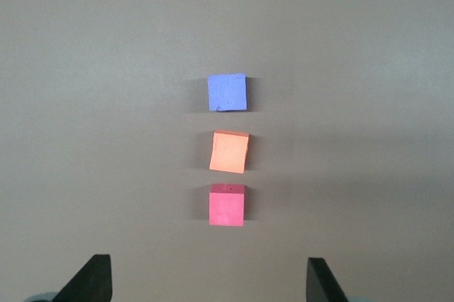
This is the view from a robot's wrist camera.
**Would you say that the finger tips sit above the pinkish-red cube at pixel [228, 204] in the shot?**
Nope.

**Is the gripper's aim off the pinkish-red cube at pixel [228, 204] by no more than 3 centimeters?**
nope

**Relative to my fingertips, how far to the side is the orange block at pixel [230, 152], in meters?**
My estimate is 0.010 meters right.

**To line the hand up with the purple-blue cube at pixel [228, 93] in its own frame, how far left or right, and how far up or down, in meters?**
It's 0.006 meters right and 0.122 meters up in the gripper's frame.

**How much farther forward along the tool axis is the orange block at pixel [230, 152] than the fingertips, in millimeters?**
About 399 millimeters.

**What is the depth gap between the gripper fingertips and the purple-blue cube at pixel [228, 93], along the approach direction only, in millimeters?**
Around 393 millimeters to go.

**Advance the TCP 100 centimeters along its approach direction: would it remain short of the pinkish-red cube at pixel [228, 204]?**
nope

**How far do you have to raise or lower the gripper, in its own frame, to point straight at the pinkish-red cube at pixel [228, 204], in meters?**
The up/down offset of the pinkish-red cube at pixel [228, 204] from the tool axis, in gripper coordinates, is 0.067 meters down.

